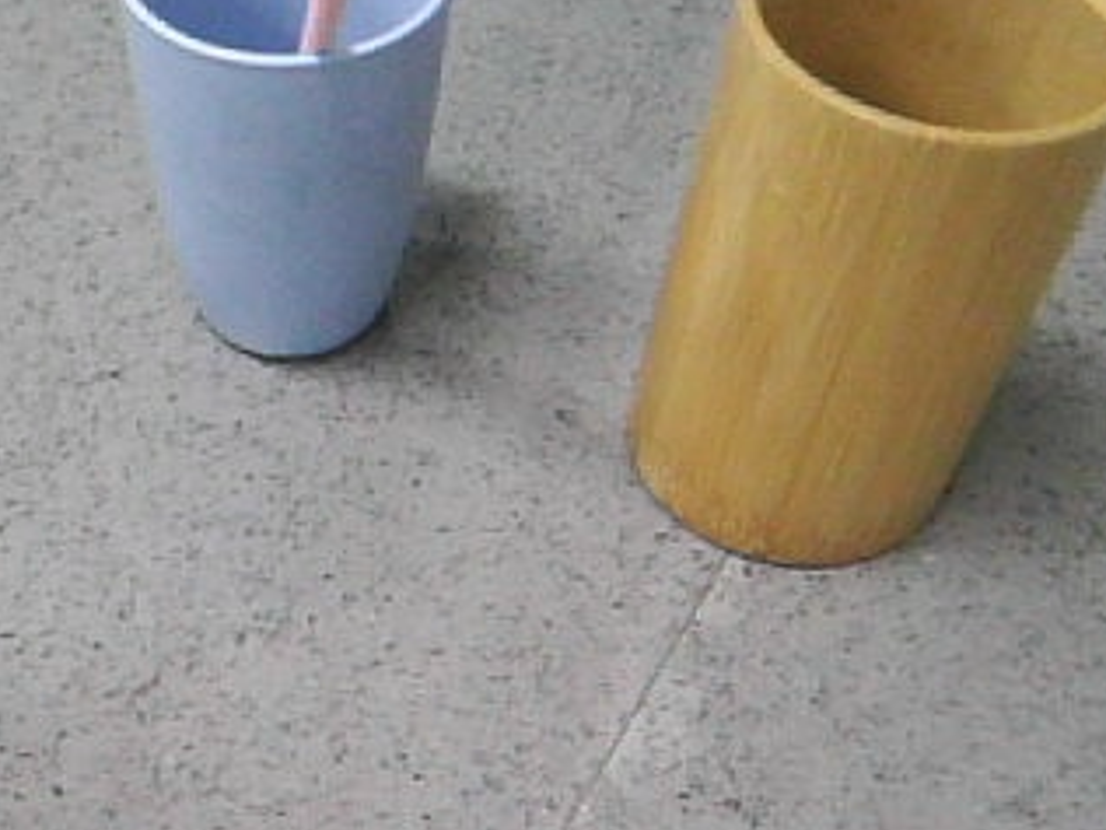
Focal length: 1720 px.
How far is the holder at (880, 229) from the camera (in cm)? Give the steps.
True size ≈ 7.7 cm
Opposite edges: (702, 148), (1034, 314)
Size in the image = √((1034 - 702)² + (314 - 148)²) = 371 px
Depth = focal length × true size / size in the image = 1720 × 7.7 / 371 = 35.7 cm
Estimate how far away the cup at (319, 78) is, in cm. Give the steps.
True size ≈ 7.2 cm
Opposite edges: (140, 115), (442, 54)
Size in the image = √((442 - 140)² + (115 - 54)²) = 308 px
Depth = focal length × true size / size in the image = 1720 × 7.2 / 308 = 40.2 cm
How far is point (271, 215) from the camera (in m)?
0.411
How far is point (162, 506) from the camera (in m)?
0.435
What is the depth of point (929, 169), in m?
0.323
